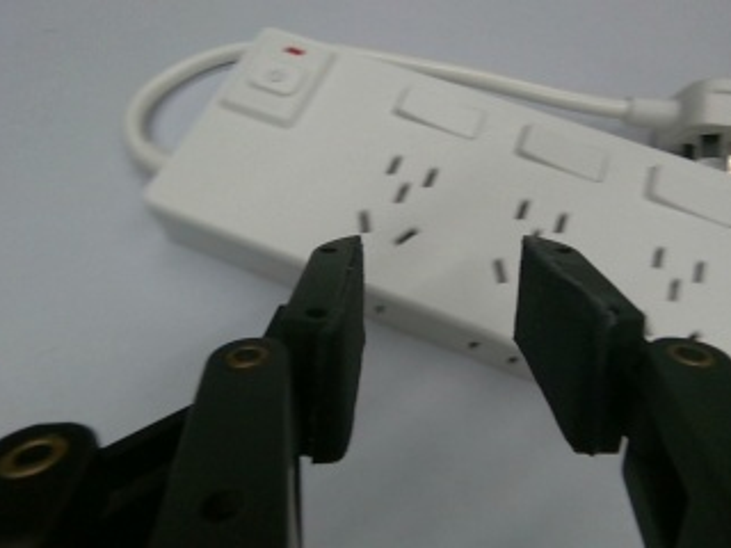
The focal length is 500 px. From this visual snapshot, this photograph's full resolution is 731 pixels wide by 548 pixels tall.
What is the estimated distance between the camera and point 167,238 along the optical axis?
0.19m

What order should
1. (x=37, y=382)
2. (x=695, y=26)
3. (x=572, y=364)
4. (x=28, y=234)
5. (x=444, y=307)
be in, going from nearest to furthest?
1. (x=572, y=364)
2. (x=444, y=307)
3. (x=37, y=382)
4. (x=28, y=234)
5. (x=695, y=26)

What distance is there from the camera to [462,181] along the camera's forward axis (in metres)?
0.16

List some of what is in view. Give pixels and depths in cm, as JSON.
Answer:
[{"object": "plug", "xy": [725, 110], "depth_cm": 15.8}, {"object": "power strip", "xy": [563, 206], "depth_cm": 15.5}]

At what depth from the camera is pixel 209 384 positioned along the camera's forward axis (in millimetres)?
69

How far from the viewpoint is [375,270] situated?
150 millimetres

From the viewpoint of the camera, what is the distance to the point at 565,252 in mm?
98

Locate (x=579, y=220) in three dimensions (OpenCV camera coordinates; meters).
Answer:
(0.068, -0.017, 0.153)

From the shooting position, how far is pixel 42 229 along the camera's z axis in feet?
0.62

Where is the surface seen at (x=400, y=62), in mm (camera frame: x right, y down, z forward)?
(15, -86, 200)

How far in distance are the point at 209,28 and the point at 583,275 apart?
210mm

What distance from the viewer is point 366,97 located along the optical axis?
6.95 inches

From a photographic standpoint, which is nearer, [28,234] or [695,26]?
[28,234]

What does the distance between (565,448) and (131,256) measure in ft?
0.53

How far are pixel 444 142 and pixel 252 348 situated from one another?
0.378 feet

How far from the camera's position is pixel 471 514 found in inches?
5.66

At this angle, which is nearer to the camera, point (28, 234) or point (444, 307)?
point (444, 307)

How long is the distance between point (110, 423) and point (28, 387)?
31 millimetres
